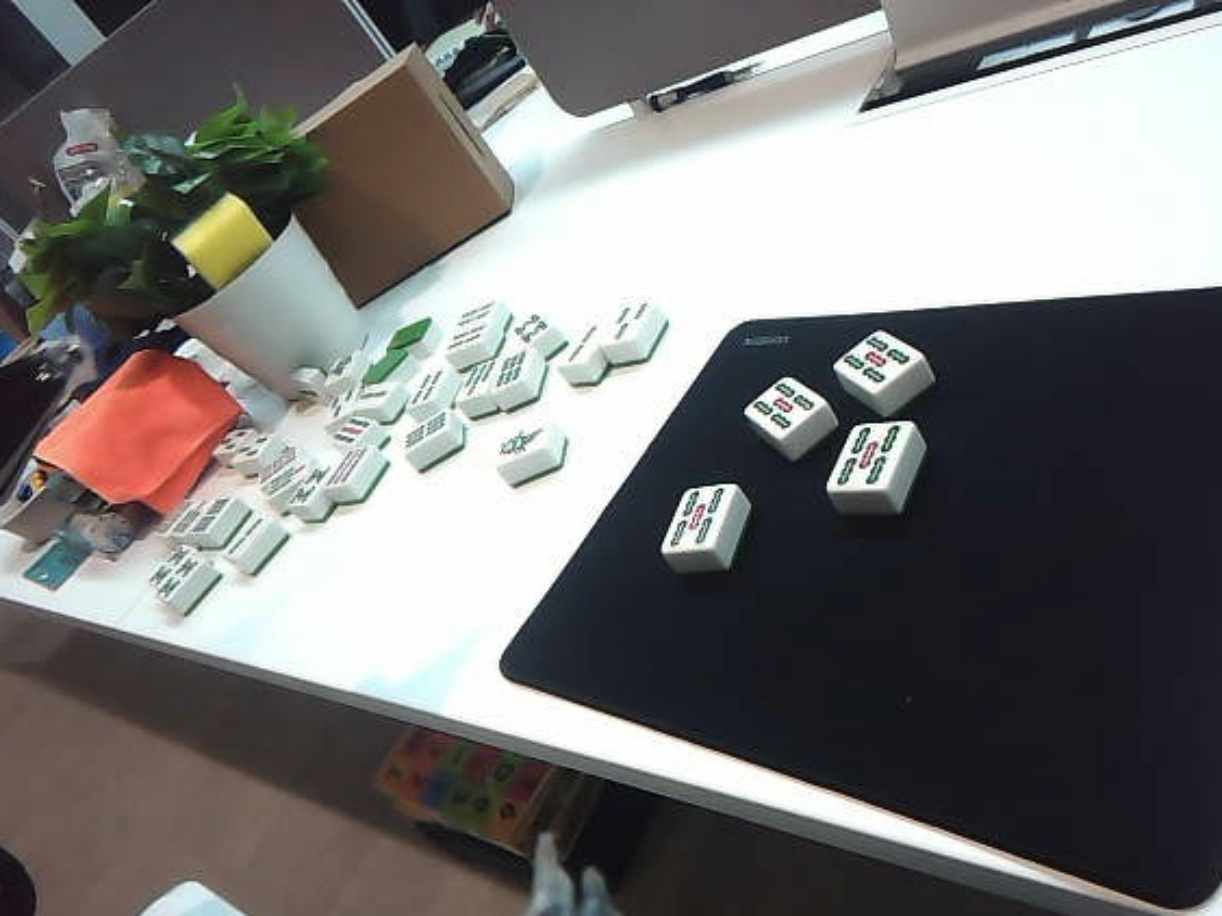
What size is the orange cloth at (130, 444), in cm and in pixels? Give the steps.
Actual size ≈ 16.7 cm
Endpoints: (96, 493), (189, 360)
Size in pixels = √((189 - 96)² + (493 - 360)²) = 162 px
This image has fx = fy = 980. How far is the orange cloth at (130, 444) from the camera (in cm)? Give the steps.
Depth = focal length · actual size / size in pixels = 980 · 16.7 / 162 = 101.0 cm
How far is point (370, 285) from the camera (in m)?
1.131
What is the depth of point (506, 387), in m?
0.747
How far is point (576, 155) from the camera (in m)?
1.102
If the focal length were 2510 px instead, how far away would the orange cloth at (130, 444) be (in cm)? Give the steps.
Depth = focal length · actual size / size in pixels = 2510 · 16.7 / 162 = 258.7 cm
